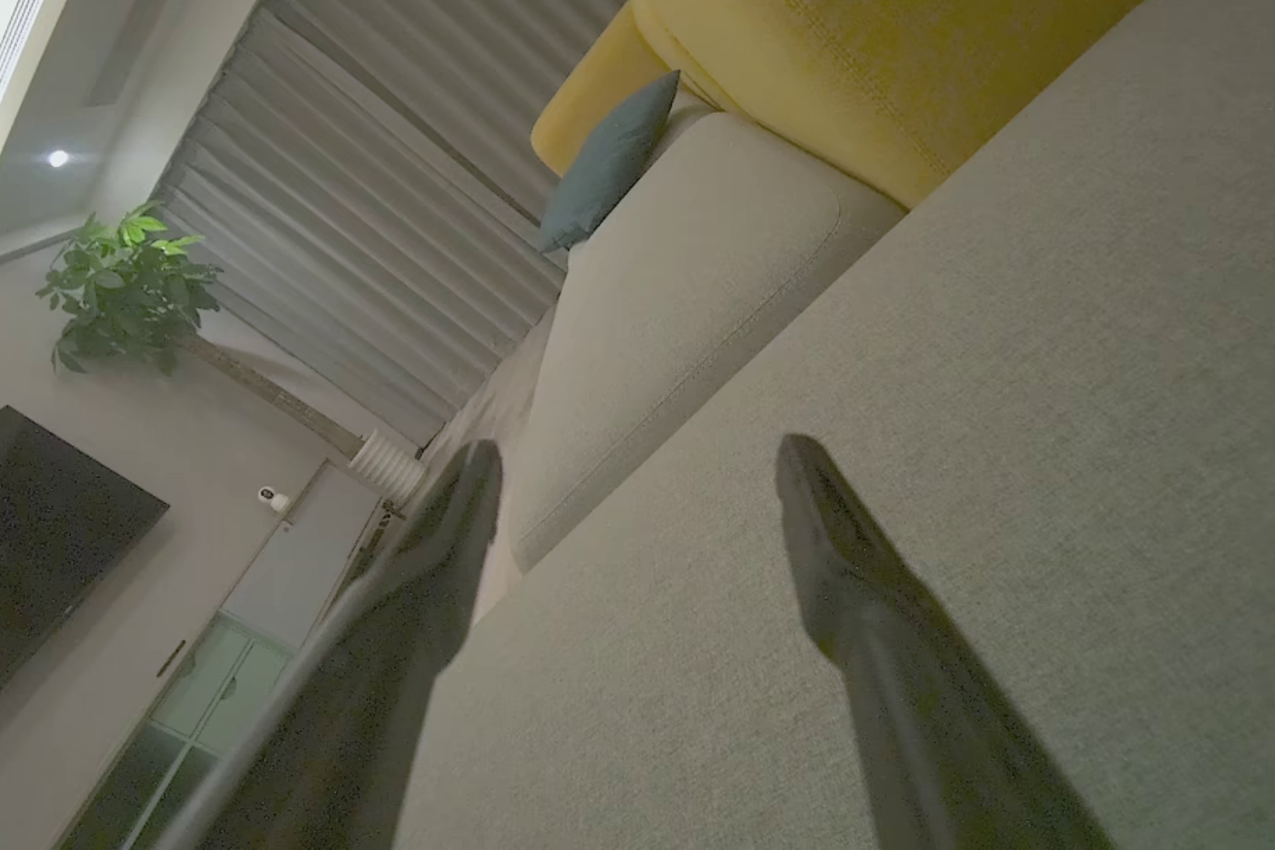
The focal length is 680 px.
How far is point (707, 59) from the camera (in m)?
1.23
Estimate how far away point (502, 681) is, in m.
0.45
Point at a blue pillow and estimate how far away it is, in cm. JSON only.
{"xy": [607, 167], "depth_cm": 169.9}
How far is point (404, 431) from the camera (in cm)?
444.2
